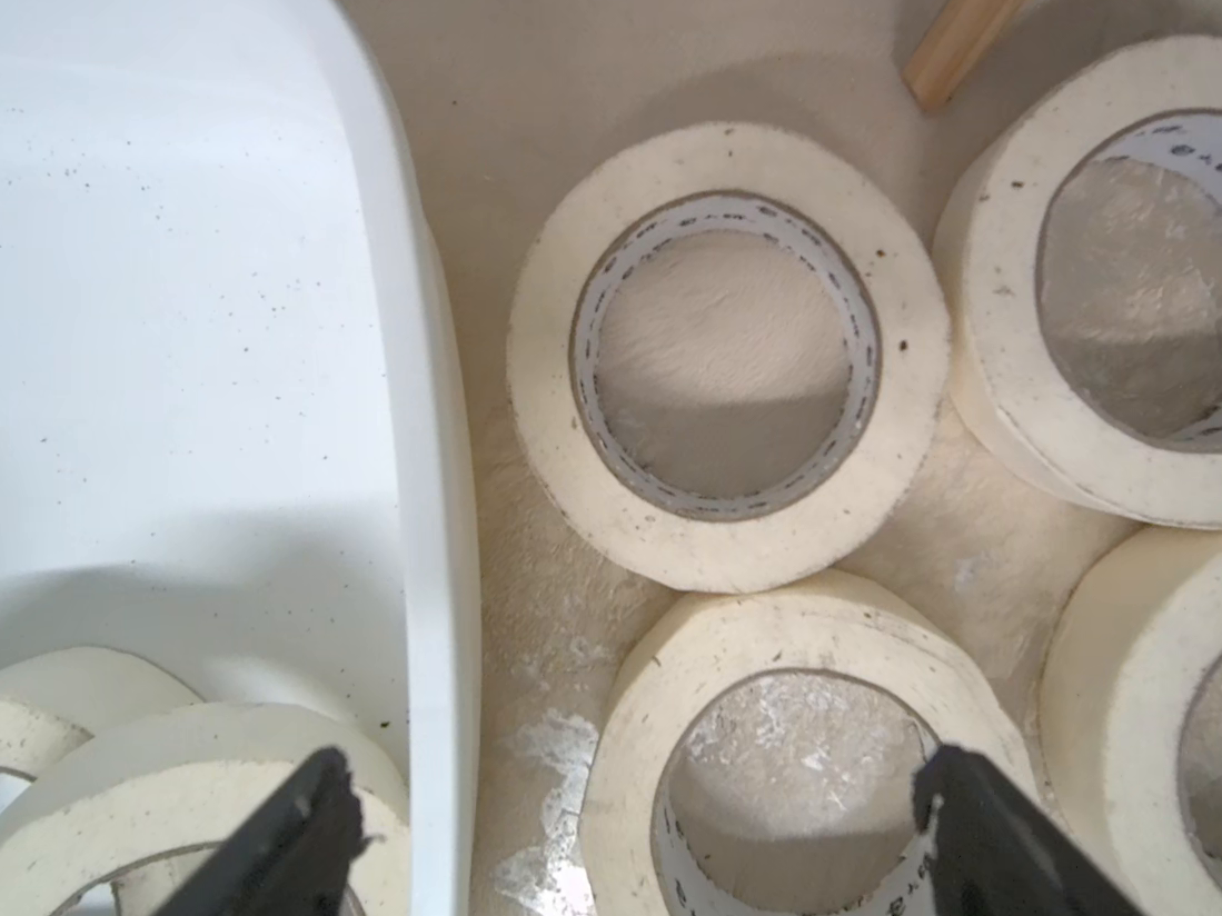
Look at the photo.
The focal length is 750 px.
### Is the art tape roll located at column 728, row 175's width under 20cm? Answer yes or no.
yes

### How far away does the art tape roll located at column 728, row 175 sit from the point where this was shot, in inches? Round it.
8in

